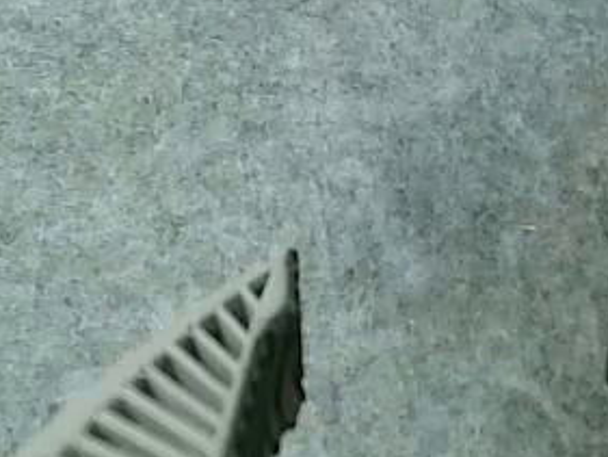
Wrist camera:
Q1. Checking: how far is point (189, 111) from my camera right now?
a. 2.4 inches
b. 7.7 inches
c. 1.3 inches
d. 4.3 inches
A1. b

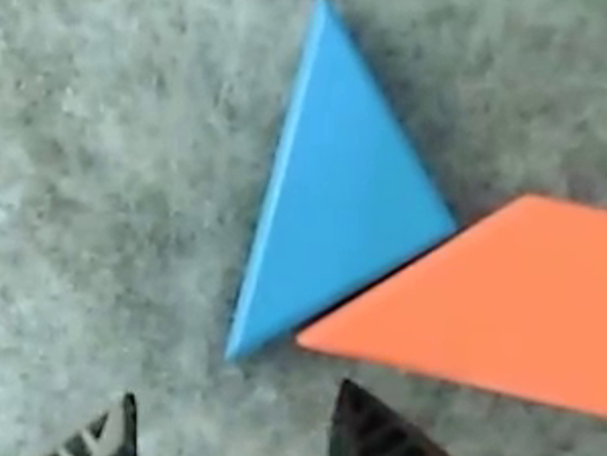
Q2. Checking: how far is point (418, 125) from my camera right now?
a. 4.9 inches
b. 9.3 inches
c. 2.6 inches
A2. a

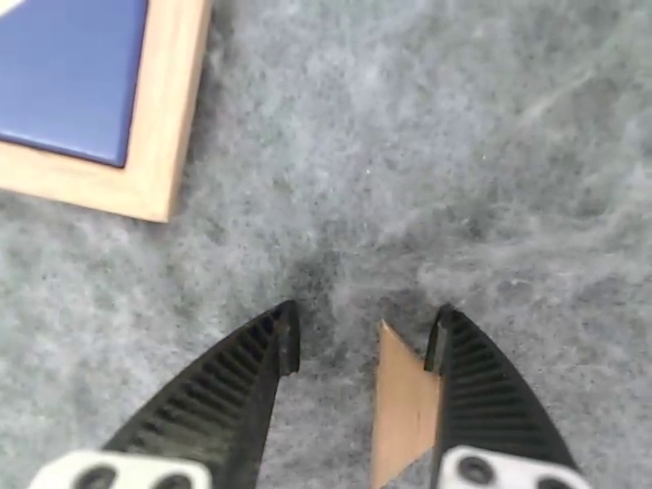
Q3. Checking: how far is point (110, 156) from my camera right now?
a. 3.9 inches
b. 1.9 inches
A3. a

